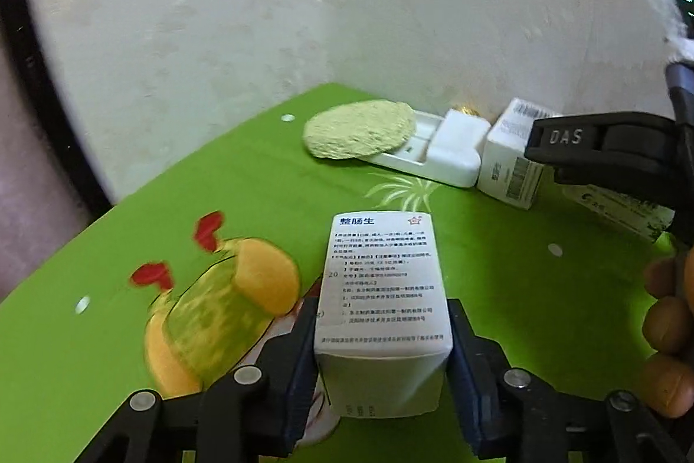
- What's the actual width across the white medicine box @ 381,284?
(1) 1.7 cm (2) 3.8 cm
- 2
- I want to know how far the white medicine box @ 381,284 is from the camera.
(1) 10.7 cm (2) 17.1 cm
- 1
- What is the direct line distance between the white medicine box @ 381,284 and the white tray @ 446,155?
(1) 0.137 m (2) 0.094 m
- 1
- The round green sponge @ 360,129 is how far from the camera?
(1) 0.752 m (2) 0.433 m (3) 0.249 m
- 3
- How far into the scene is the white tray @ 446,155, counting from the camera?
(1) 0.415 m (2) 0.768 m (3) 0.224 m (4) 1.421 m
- 3
